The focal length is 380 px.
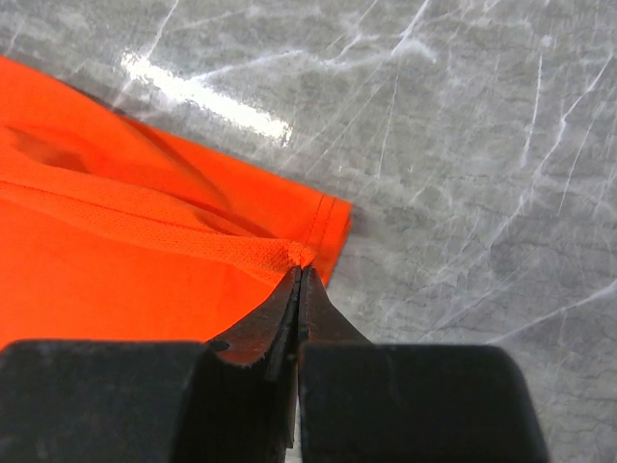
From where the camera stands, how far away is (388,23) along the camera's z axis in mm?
201

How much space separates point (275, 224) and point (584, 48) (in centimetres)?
18.4

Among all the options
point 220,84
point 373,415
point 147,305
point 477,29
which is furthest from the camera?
point 147,305

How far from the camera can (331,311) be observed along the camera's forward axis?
99 millimetres

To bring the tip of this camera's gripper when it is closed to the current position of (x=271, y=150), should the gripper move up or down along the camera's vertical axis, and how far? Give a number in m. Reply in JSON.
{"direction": "up", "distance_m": 0.064}

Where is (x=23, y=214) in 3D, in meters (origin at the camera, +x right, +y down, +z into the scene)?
(-0.194, -0.010, 0.249)

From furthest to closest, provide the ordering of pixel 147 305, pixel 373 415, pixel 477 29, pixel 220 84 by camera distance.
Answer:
1. pixel 147 305
2. pixel 220 84
3. pixel 477 29
4. pixel 373 415

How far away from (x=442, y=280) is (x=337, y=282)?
59 mm

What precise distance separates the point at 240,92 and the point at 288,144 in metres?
0.04

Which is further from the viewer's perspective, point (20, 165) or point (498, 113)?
point (20, 165)

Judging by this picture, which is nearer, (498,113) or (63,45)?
(498,113)

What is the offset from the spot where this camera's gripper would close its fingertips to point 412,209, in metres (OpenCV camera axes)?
(0.059, -0.029, 0.062)

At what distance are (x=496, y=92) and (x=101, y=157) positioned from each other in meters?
0.23

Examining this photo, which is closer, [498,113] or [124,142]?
[498,113]

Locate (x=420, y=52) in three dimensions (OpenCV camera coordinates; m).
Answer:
(0.056, -0.094, 0.201)

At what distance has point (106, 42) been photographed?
22.5cm

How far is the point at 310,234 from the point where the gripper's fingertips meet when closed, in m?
0.07

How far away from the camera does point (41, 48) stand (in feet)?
0.76

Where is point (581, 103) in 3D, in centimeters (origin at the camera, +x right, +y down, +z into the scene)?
(13.6, -6.5, 19.3)

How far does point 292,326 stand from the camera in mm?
93

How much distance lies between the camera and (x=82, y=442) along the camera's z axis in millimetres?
29

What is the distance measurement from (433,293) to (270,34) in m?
0.17

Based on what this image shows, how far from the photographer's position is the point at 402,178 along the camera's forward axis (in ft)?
0.69

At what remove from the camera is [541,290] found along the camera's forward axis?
0.21 m

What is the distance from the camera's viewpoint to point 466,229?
208mm

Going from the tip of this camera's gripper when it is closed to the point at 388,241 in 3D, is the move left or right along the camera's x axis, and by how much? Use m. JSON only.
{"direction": "right", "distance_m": 0.047}

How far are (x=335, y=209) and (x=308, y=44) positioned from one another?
0.09 m
